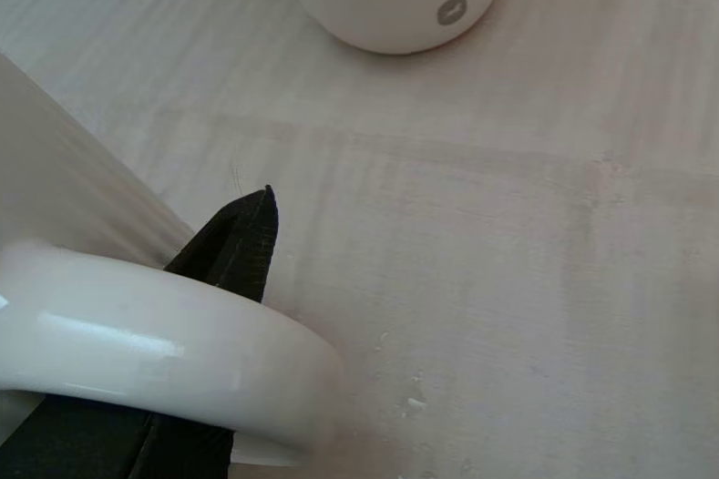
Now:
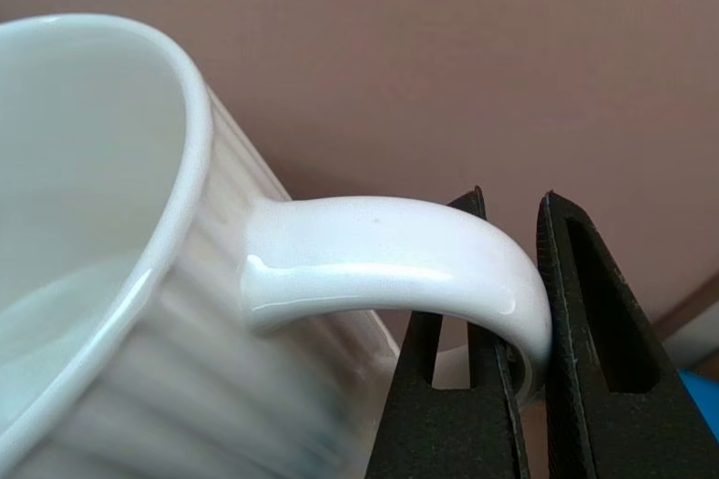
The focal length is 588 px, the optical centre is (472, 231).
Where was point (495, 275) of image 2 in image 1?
moved
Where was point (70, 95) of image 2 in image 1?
out of view
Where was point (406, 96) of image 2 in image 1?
out of view
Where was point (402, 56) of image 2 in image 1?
out of view
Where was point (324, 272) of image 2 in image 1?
moved
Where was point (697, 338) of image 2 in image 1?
out of view
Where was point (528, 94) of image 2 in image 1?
out of view
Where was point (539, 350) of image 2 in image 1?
on the gripper
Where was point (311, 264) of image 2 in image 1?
moved
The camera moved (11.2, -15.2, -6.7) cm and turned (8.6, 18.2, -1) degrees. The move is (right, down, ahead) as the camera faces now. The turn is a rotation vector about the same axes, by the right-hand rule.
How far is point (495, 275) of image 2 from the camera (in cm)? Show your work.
In image 1: it moved, so can't triangulate
Depth by eye ≈ 8.1 cm
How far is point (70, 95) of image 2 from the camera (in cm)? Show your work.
In image 1: out of view, so can't triangulate
Depth by eye ≈ 10.8 cm
